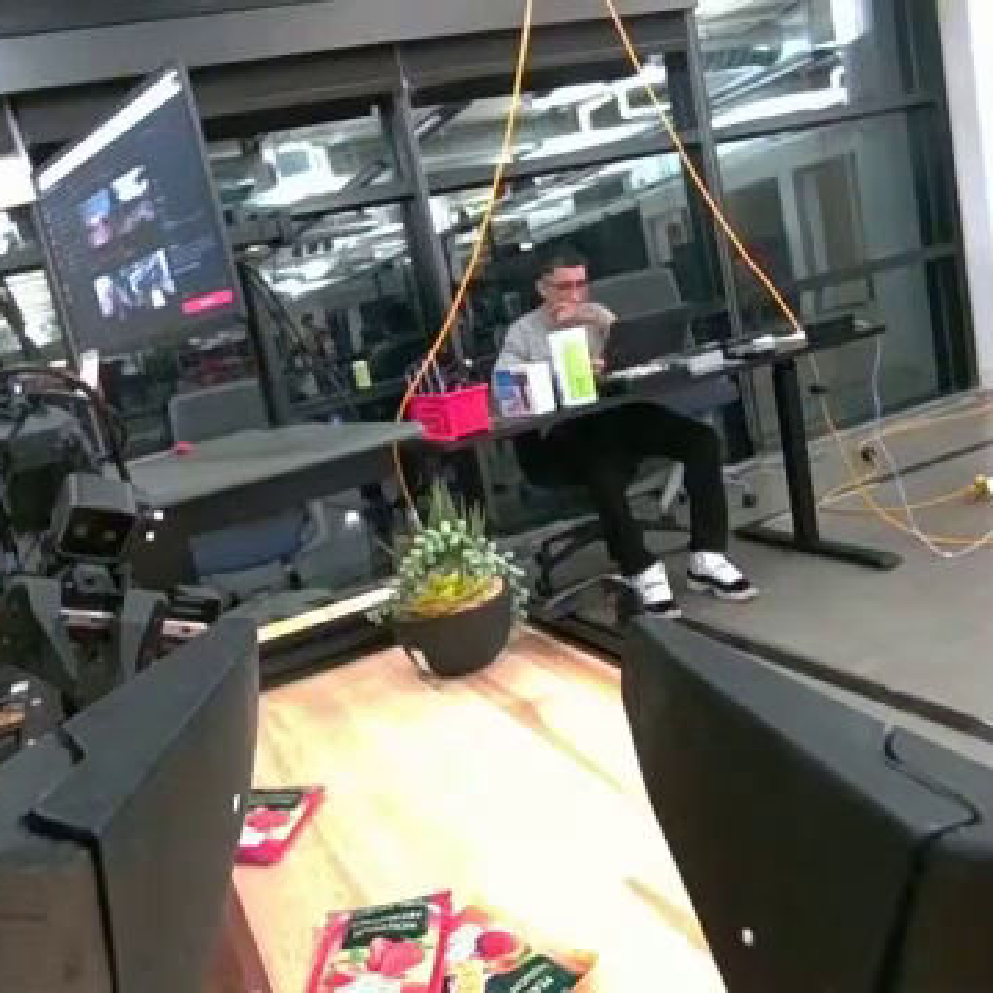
Input: What forward advance puts the fingertips level with the red strawberry sachet at (376,955) in m? Digits only.
Output: 0.203
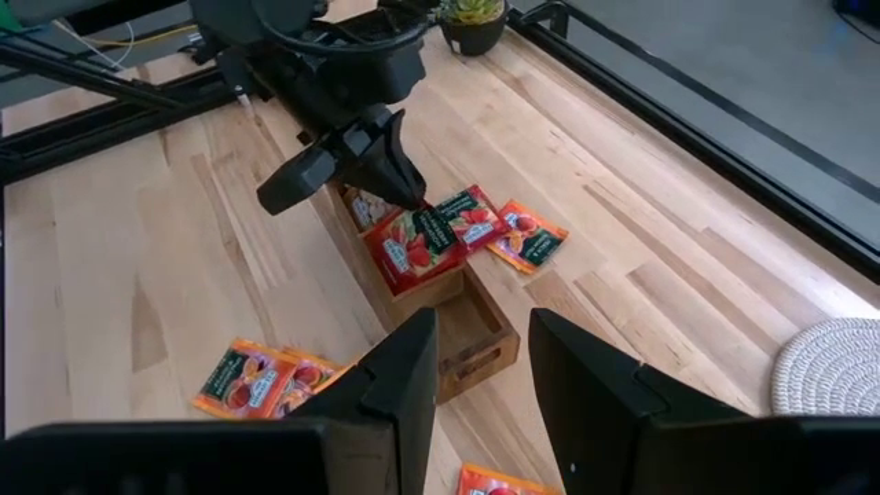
Input: What forward advance puts the fingertips level with the red strawberry sachet at (469,212) in m? Digits only.
Output: 0.366
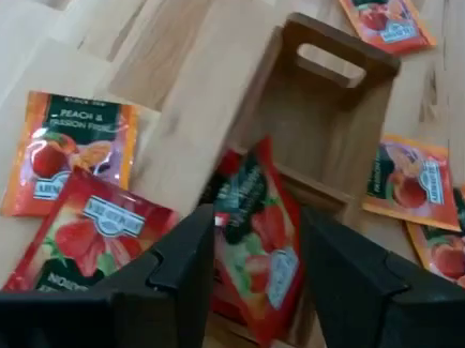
Input: What forward advance puts the fingertips level with the red strawberry sachet at (103,224) in m? Digits only.
Output: 0.072
